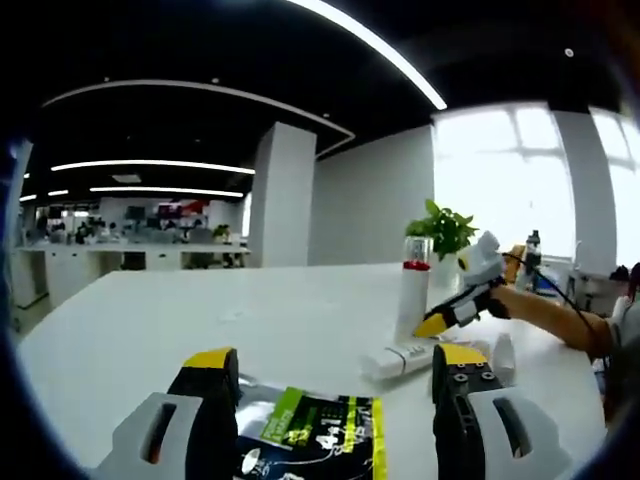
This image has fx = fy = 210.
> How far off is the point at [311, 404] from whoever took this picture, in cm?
16 centimeters
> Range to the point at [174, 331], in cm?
25 centimeters
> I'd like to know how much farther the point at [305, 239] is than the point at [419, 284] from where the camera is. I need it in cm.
285 centimeters
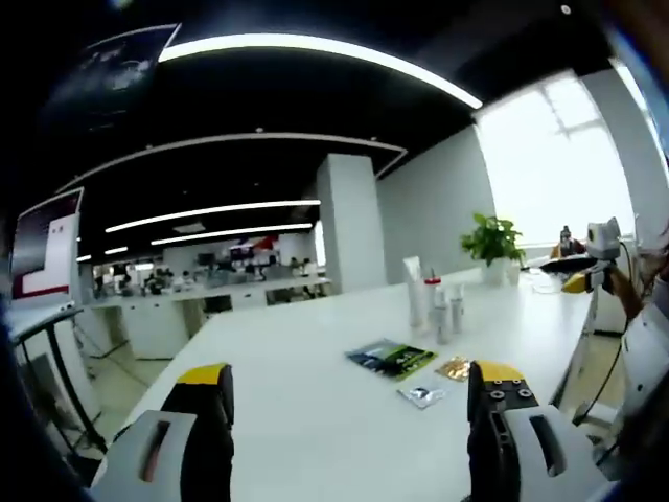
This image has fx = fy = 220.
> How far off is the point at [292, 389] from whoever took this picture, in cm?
32 centimeters
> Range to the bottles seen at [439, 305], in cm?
43 centimeters
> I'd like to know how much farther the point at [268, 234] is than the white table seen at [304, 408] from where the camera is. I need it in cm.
476 centimeters
